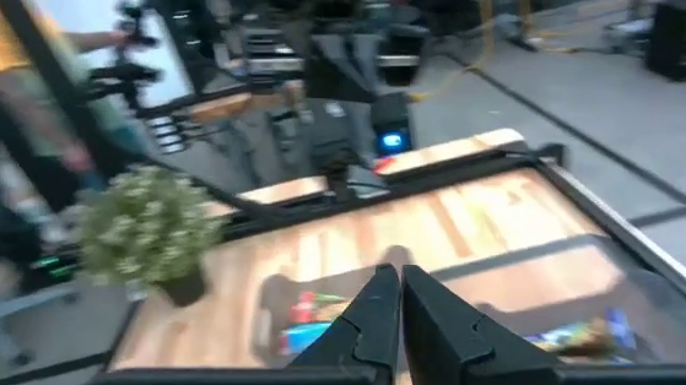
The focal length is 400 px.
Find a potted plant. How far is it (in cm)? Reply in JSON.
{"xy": [147, 232], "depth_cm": 50.5}
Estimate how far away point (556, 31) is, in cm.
460.9
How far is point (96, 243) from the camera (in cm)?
50.8
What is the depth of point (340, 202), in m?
0.760
